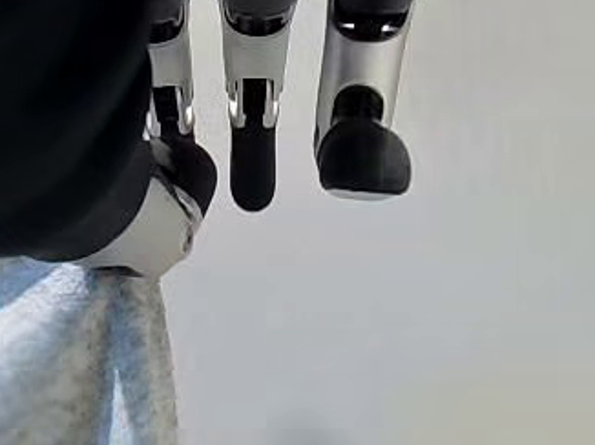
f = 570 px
lens-to-point at (x=165, y=161) distance (cm): 14
the point at (x=68, y=121) depth (from camera) (cm): 6
the point at (x=95, y=216) depth value (cm): 8
less depth (the point at (x=126, y=194) vs the point at (x=48, y=73)): point at (x=48, y=73)
viewer distance to the point at (x=50, y=64) (cm): 6
the point at (x=229, y=39) distance from lens (cm): 15
